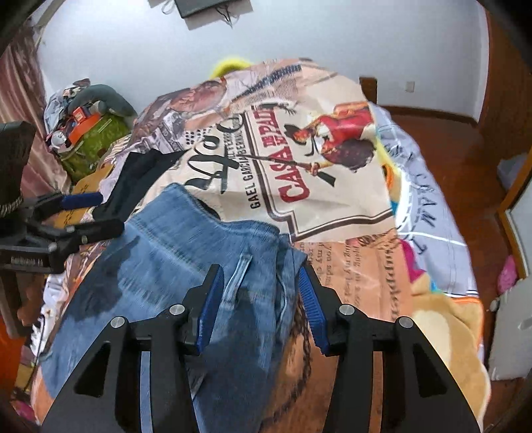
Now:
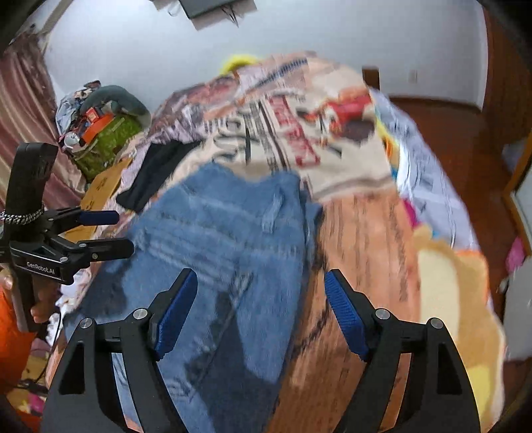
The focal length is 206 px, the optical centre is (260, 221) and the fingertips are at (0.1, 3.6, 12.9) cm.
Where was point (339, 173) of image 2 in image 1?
[331, 209]
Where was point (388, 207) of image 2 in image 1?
[384, 249]
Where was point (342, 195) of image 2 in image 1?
[333, 237]
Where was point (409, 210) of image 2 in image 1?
[408, 254]
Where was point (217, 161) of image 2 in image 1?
[187, 187]
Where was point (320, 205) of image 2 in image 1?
[304, 252]
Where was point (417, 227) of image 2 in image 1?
[417, 278]
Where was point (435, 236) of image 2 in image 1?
[435, 286]
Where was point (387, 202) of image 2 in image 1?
[383, 243]
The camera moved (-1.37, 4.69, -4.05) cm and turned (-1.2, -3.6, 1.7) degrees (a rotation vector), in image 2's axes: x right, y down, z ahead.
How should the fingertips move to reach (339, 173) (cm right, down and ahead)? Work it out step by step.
In image 1: (331, 209)
Lens distortion: too large to triangulate
Depth ≈ 28.2 cm
Right of the camera ≈ 11.8 cm
Down from the camera ≈ -7.0 cm
From the fingertips = (right, down, depth) − fingertips = (11.8, -7.0, 28.2) − (0.1, 3.6, 12.9) = (11.7, -10.6, 15.3) cm
If I closed now, would that point be between the fingertips? no
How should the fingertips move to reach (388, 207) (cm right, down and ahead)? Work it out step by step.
In image 1: (384, 249)
Lens distortion: too large to triangulate
Depth ≈ 23.7 cm
Right of the camera ≈ 17.1 cm
Down from the camera ≈ -1.9 cm
From the fingertips = (right, down, depth) − fingertips = (17.1, -1.9, 23.7) − (0.1, 3.6, 12.9) = (17.0, -5.5, 10.8) cm
If I closed now, would that point be between the fingertips? no
